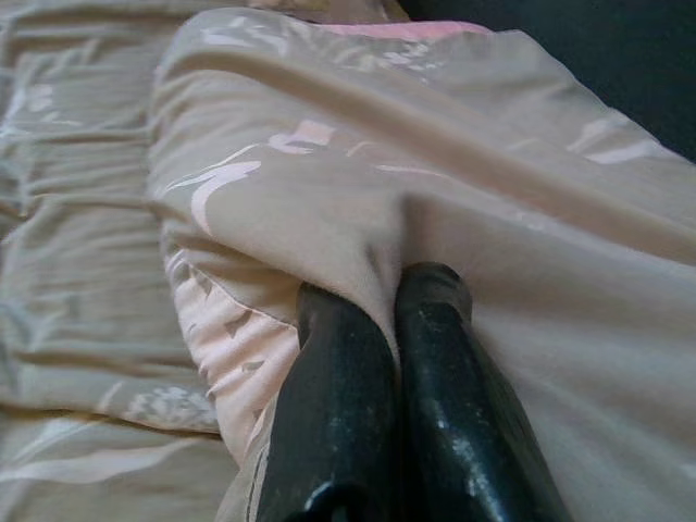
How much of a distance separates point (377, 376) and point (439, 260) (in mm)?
50

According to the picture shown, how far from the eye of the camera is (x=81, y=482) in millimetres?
246

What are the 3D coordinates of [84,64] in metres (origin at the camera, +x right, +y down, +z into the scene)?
(-0.260, -0.191, 0.428)

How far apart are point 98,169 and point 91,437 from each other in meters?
0.224

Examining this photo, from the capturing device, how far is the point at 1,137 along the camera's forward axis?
1.217ft

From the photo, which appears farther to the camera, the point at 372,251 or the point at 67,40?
the point at 67,40

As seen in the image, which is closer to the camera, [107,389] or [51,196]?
[107,389]

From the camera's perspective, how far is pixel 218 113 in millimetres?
198

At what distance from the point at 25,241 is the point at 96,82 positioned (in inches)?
7.26

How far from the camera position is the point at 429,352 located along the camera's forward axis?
0.062 meters

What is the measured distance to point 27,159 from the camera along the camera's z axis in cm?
36.5

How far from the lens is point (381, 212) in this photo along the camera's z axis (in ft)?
0.311

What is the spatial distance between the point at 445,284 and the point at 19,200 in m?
0.388

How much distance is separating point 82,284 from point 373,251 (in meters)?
0.305

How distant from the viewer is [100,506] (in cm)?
24.2

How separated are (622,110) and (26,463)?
0.480m

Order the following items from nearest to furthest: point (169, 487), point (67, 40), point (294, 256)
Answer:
point (294, 256) < point (169, 487) < point (67, 40)

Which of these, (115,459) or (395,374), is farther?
(115,459)

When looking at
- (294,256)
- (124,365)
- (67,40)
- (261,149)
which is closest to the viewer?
(294,256)

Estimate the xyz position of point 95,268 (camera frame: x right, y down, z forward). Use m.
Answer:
(-0.187, 0.007, 0.322)

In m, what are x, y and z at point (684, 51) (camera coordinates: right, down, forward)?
(0.240, -0.148, 0.311)

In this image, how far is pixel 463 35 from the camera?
14.29 inches

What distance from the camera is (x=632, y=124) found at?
12.33 inches
